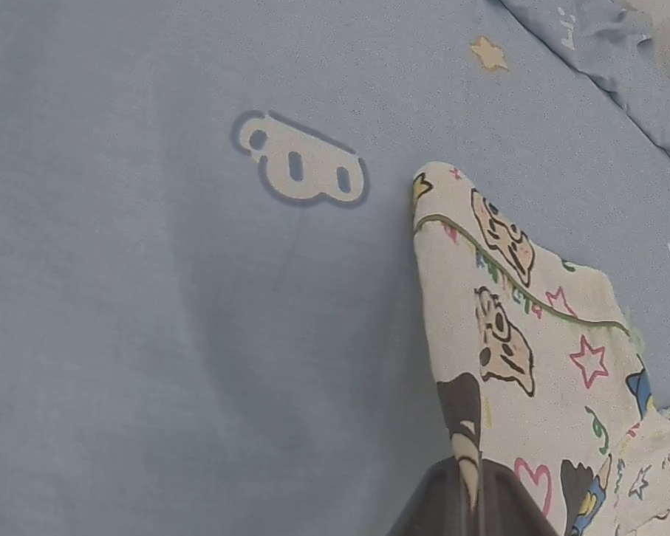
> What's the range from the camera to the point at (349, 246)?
13.9 cm
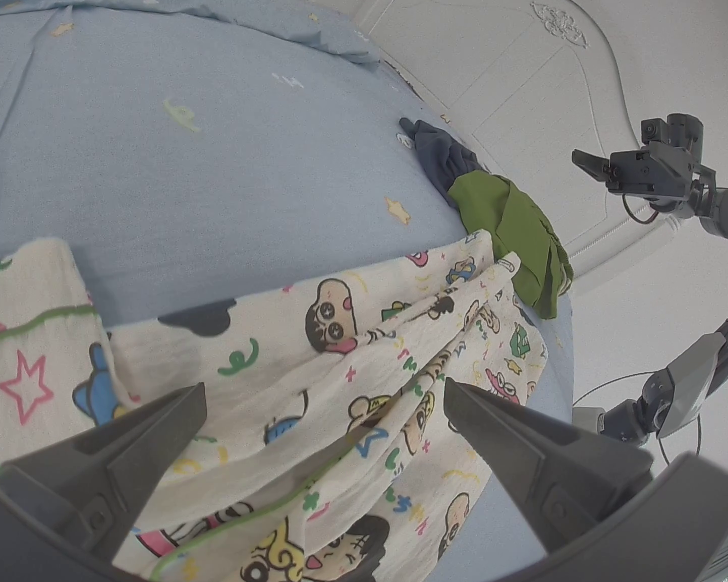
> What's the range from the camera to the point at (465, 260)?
29.3 cm
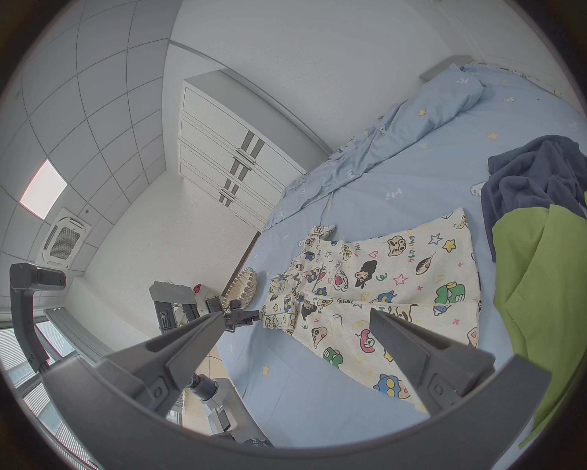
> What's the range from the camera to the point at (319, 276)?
45.6 cm
